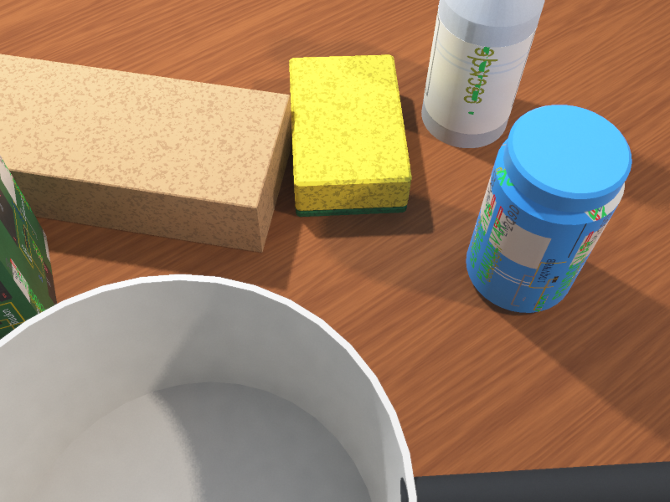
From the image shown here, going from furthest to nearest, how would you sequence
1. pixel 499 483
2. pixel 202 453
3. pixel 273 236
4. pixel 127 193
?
1. pixel 273 236
2. pixel 127 193
3. pixel 202 453
4. pixel 499 483

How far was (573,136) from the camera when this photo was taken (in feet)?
1.227

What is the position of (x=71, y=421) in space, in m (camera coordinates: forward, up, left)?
(0.391, -0.090, 0.140)

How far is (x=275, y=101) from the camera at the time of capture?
0.480m

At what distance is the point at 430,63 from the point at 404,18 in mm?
121

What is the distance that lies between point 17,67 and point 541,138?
34.5 cm

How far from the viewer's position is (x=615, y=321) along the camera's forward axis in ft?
1.485

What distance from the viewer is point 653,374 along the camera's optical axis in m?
0.434

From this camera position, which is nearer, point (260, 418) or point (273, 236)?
point (260, 418)

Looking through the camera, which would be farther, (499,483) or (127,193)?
(127,193)

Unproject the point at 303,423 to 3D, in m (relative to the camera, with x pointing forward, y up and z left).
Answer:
(0.411, -0.096, 0.018)

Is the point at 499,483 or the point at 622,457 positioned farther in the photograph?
the point at 622,457

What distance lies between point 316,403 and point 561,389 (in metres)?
0.146

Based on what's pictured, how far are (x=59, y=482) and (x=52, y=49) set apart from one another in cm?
34.2

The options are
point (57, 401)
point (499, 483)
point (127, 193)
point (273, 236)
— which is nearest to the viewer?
point (499, 483)

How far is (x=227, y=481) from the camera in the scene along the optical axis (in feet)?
1.290

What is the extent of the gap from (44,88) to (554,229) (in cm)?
33.5

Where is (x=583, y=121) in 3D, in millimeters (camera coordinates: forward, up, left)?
(379, 67, -128)

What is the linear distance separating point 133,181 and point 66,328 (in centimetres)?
13.2

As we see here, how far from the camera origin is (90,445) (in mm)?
403

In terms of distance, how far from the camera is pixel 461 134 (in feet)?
1.688

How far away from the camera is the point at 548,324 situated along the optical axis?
45.1 centimetres

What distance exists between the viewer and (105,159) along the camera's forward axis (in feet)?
1.482
